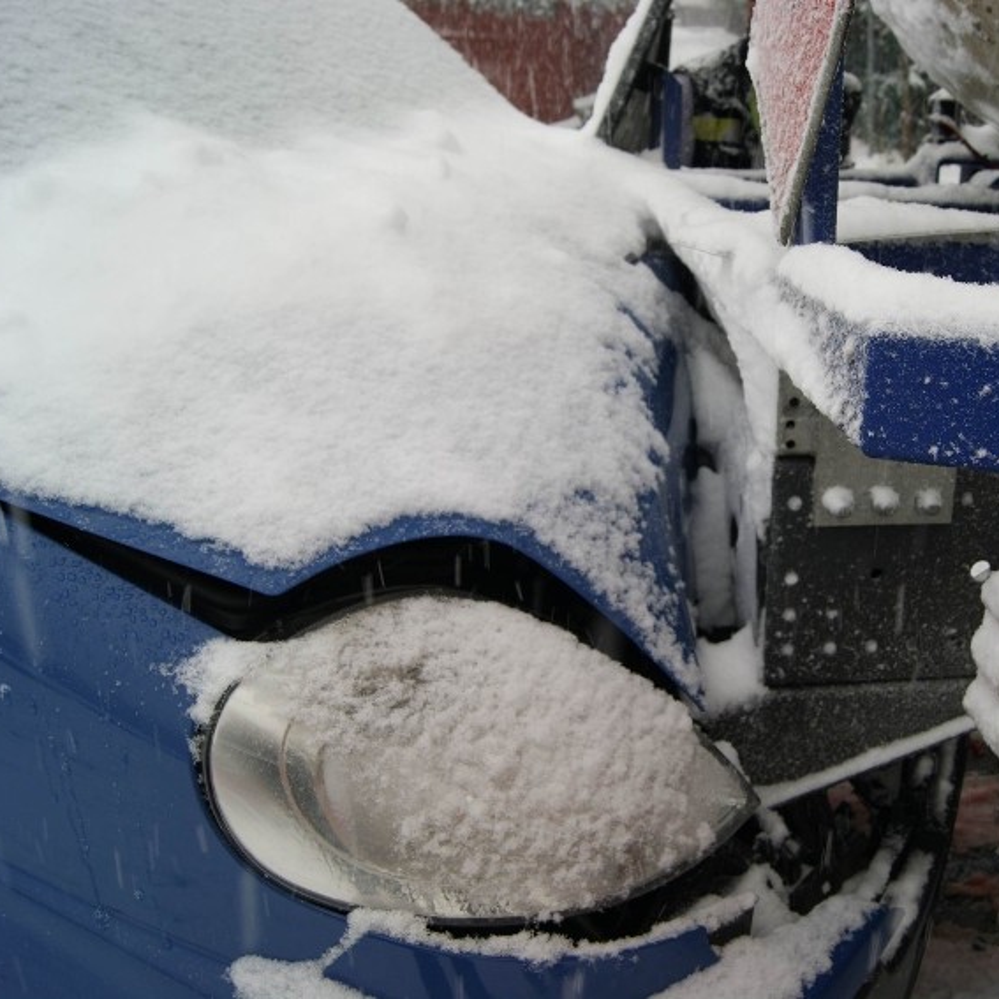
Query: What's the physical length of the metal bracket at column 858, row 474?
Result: around 182 millimetres
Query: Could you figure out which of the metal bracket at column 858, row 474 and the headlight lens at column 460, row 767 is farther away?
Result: the metal bracket
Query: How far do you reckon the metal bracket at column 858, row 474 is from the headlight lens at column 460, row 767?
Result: around 486 millimetres
